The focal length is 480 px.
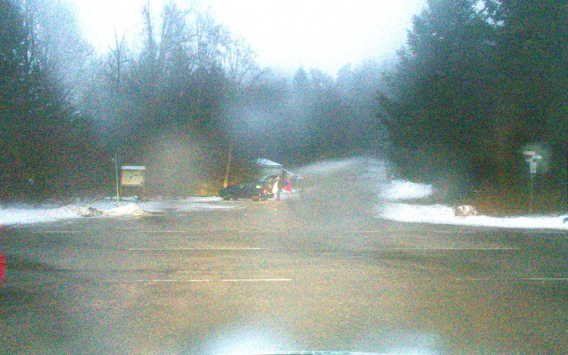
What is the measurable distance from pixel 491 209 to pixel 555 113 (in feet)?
39.7

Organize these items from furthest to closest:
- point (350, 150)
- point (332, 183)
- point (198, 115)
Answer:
point (332, 183) > point (350, 150) > point (198, 115)

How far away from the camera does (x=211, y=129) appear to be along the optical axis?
3615 cm

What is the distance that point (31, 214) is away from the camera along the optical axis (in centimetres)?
578

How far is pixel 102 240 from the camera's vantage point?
12.1 m

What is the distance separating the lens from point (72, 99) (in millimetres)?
23695

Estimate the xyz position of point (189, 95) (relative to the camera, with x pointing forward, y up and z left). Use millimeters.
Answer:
(32947, 5231, 6848)

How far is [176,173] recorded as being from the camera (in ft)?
115

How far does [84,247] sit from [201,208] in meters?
16.7

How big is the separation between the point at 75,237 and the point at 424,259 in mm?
8841

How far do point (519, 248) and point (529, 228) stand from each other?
6.19 meters

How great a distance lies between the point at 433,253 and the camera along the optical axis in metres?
10.1

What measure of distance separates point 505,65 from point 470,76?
9.00 feet

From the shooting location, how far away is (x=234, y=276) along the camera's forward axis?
7.96m

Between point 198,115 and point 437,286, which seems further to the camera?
point 198,115

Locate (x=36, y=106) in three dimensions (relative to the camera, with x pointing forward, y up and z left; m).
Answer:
(24.77, 3.38, 13.09)

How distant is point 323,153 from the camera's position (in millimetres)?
68904

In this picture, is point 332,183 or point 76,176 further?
point 332,183

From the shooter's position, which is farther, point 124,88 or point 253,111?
point 253,111

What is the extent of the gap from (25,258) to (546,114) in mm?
32535

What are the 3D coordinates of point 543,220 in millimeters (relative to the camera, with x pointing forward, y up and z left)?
(19004, -1738, -10115)

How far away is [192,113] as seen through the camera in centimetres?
3738

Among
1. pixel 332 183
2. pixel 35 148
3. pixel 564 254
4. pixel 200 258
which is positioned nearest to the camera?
pixel 200 258
